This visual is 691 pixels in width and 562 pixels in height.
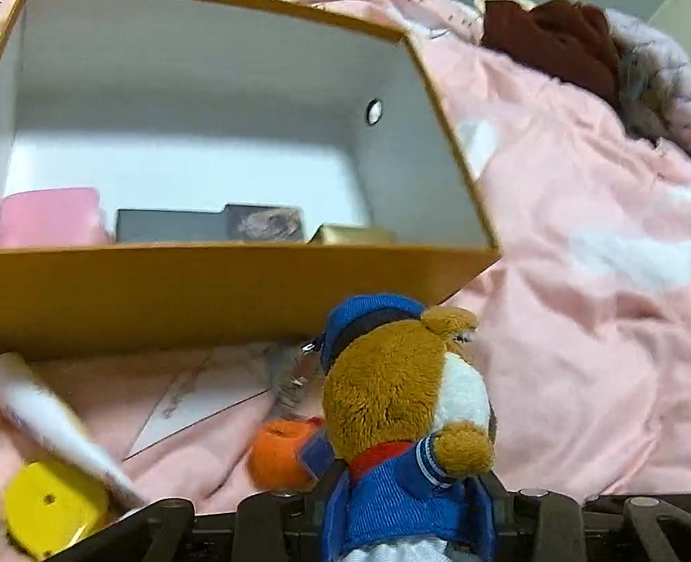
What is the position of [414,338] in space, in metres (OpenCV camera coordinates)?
(0.020, 0.016, 0.143)

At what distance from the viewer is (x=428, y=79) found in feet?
1.149

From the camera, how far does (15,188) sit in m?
0.316

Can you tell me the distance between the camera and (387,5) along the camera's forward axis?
31.22 inches

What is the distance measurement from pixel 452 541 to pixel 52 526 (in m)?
0.202

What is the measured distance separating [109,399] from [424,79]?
0.986 feet

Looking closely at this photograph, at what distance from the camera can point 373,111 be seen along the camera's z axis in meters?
0.412

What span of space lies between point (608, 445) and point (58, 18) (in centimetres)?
47.1

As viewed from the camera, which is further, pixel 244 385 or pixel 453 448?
pixel 244 385

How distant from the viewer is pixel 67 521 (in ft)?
0.652

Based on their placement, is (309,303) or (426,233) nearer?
(309,303)

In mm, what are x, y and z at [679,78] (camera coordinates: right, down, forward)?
(581, -394, 718)

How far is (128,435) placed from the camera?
0.252 meters

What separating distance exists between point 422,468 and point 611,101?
0.869m

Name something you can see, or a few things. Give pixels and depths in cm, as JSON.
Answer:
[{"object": "yellow box", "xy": [206, 299], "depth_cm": 24.8}, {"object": "plush dog", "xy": [407, 435], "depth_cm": 12.3}, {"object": "pink blanket", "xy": [648, 333], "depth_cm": 32.1}, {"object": "yellow toy", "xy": [53, 509], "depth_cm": 20.0}, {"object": "white tube", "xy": [56, 428], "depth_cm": 20.6}]

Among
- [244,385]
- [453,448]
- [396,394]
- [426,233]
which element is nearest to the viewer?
[453,448]

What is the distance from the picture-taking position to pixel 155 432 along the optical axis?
259 mm

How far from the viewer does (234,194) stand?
0.394m
